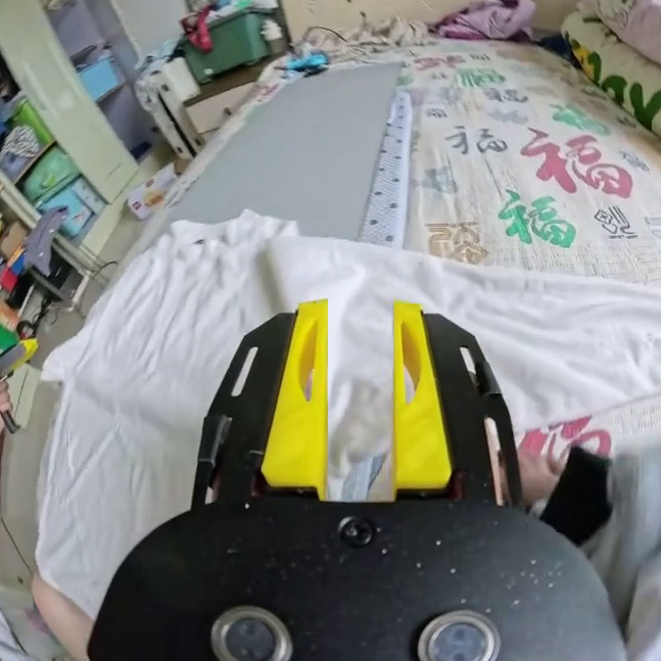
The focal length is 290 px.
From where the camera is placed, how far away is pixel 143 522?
331 millimetres

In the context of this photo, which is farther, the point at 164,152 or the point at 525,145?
the point at 164,152

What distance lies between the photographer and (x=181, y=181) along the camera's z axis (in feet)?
3.055

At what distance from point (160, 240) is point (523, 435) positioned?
0.851 m

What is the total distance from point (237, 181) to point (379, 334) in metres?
0.619

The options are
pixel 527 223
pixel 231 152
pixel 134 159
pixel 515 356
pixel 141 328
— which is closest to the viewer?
pixel 515 356

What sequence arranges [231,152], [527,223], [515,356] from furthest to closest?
[231,152], [527,223], [515,356]

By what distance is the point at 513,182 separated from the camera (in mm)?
464

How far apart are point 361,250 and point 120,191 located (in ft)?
10.719

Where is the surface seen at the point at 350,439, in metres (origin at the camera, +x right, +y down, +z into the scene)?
(0.023, 0.135, 0.344)

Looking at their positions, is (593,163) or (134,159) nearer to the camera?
(593,163)

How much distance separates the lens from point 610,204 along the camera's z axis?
1.234ft

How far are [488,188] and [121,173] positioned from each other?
345.5 cm

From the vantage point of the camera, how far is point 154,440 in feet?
1.246

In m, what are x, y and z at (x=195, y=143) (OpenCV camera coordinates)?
(-1.249, -1.618, 2.102)

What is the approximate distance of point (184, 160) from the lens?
2.259 m

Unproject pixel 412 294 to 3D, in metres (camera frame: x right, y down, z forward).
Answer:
(0.122, -0.053, 0.417)

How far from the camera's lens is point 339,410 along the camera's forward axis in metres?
0.363

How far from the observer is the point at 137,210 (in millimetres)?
2183

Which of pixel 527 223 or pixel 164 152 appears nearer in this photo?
pixel 527 223

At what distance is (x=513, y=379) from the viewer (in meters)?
0.314

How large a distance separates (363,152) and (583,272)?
56.2 centimetres

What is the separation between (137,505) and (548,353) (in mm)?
628
